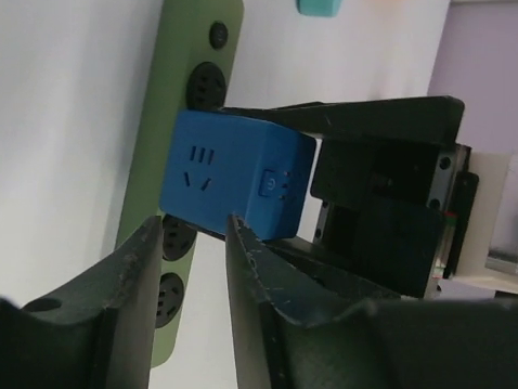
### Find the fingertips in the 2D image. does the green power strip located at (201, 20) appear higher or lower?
In the 2D image, the green power strip located at (201, 20) appears higher than the fingertips.

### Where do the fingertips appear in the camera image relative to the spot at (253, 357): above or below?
The fingertips appear above the spot at (253, 357) in the camera image.

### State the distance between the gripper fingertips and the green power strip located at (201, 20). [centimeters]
Something like 13.6 centimeters.

